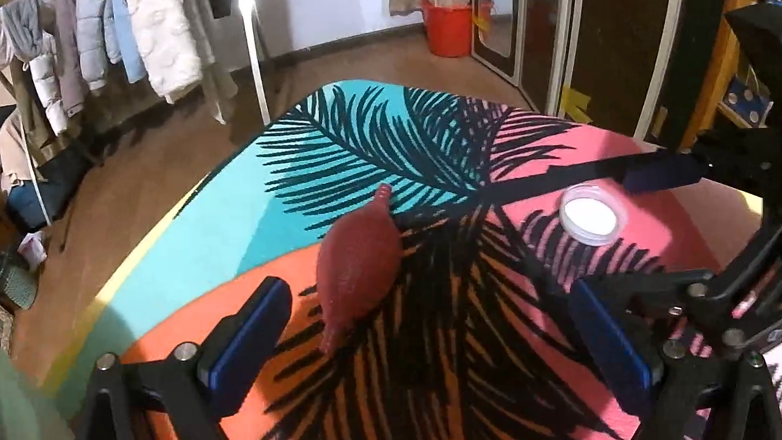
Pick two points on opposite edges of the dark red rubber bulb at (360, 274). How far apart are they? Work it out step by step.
True size ≈ 3.7 cm
Edges: (323, 239), (384, 296)
Size in the image = √((384 - 323)² + (296 - 239)²) = 83 px
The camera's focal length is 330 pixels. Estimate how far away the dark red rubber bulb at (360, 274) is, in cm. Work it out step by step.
Distance from the camera = focal length · true size / size in the image = 330 · 3.7 / 83 = 14.7 cm
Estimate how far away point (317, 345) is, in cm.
13.7
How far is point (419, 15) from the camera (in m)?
1.906
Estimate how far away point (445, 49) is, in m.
1.650
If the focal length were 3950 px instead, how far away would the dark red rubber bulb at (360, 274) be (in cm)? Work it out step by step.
Distance from the camera = focal length · true size / size in the image = 3950 · 3.7 / 83 = 176.1 cm
